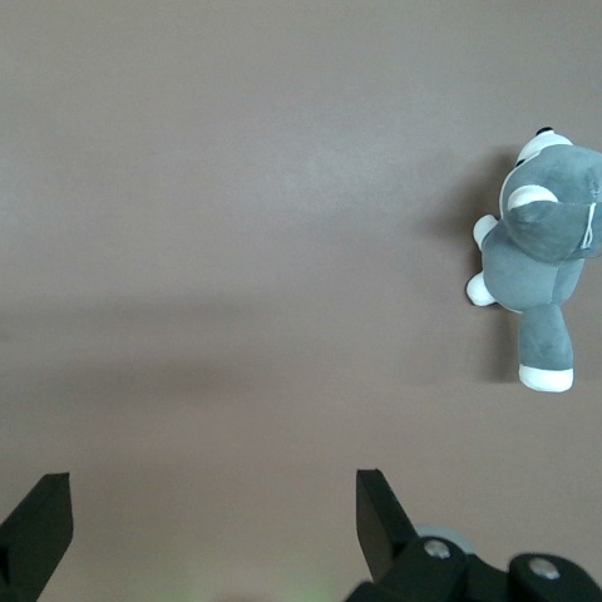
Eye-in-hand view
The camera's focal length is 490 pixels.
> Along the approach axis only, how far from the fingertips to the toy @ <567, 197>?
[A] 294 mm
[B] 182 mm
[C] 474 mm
[A]
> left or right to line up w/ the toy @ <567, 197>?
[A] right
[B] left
[A]
